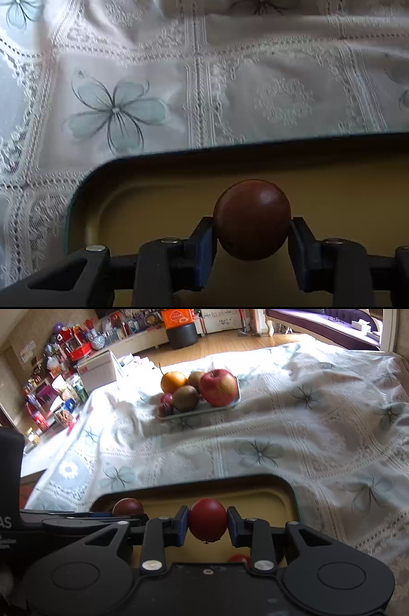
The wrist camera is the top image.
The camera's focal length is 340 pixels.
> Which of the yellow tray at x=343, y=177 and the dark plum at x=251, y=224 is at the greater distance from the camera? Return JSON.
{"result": "yellow tray"}
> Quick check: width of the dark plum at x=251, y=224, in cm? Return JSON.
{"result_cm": 3.3}
